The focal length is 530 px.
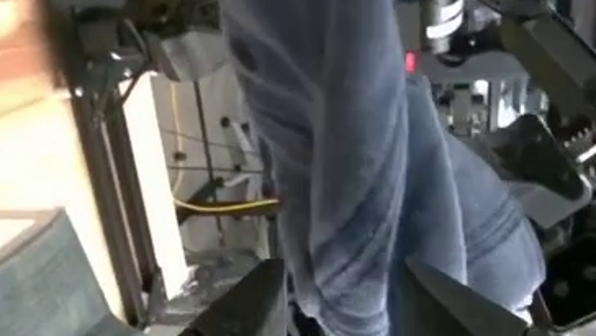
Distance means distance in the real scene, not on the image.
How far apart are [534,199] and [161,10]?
423 mm

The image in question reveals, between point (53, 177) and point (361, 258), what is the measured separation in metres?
0.510

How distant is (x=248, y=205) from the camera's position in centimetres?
265.4

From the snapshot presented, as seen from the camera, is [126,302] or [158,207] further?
[158,207]

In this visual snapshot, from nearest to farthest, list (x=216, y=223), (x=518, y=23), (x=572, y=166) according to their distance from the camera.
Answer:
1. (x=572, y=166)
2. (x=518, y=23)
3. (x=216, y=223)

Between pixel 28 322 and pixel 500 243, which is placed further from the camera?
pixel 28 322

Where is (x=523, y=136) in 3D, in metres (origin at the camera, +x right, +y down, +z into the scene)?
(0.119, -0.016, 0.282)

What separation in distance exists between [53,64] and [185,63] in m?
0.143

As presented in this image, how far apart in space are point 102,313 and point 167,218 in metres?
0.475

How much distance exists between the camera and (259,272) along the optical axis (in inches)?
3.80

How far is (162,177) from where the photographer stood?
789 millimetres

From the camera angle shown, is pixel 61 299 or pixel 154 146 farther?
pixel 154 146

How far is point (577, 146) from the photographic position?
278 mm

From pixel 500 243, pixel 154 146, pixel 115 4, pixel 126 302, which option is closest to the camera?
pixel 500 243

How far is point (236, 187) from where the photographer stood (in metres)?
3.265

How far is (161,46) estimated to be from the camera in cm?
54.9

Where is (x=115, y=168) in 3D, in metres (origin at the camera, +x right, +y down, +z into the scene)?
(-0.228, 0.001, 0.662)

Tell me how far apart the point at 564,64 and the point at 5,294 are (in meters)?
0.411

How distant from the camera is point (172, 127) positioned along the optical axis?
104.28 inches

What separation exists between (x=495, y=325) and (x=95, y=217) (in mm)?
620

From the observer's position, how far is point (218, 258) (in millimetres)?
2198

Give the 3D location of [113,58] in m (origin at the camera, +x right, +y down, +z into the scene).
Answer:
(-0.204, -0.121, 0.592)

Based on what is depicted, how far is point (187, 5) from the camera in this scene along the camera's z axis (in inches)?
21.59
